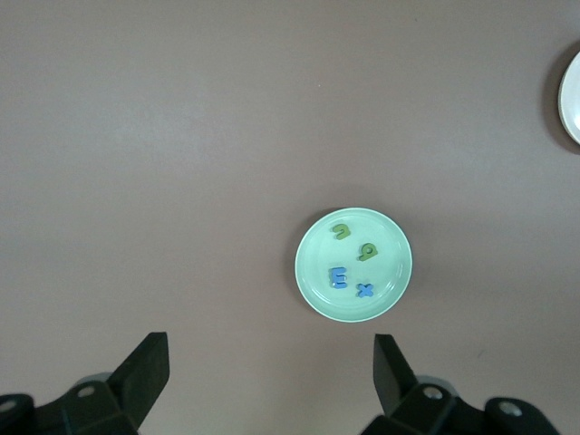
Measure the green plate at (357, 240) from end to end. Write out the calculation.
Physical size ≈ 19.9 cm
Edges: (312, 306), (394, 224)
Size in pixels = √((394 − 312)² + (306 − 224)²) = 116 px
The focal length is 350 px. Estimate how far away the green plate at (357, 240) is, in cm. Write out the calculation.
Distance from the camera = focal length × physical size / size in pixels = 350 × 19.9 / 116 = 60.0 cm
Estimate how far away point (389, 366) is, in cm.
12.3
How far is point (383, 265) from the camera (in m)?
0.618
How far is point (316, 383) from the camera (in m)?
0.651
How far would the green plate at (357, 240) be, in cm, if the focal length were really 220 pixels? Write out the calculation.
Distance from the camera = focal length × physical size / size in pixels = 220 × 19.9 / 116 = 37.7 cm
